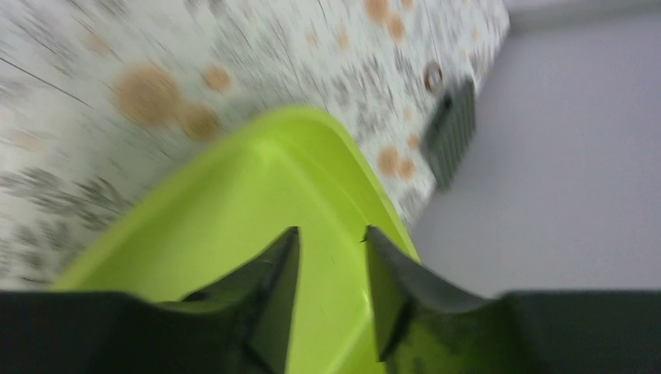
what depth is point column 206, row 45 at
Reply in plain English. Its depth is about 10.7 inches.
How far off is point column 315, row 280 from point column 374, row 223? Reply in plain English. Looks like 3.9 inches.
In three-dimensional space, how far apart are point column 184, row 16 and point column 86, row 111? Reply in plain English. Just about 4.0 inches.
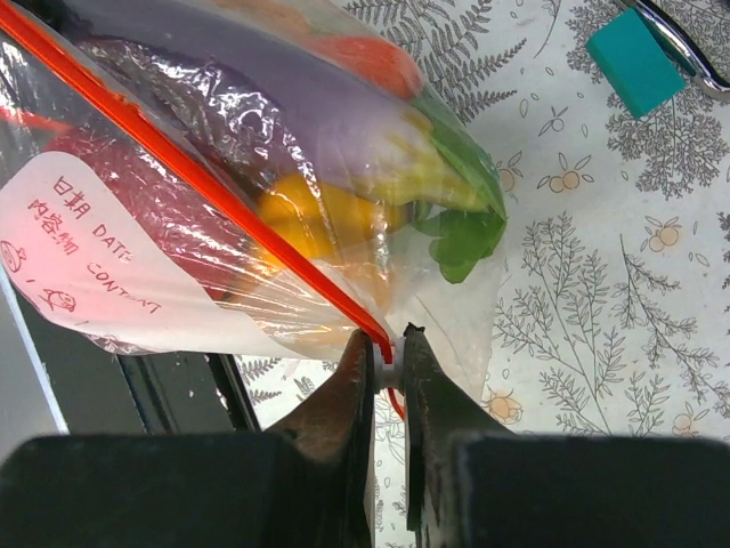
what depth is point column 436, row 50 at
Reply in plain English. Its depth is about 11.0 inches.
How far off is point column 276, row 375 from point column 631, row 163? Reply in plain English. Looks like 9.6 inches.
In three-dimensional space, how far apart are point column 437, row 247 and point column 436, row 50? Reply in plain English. Just about 7.1 inches.
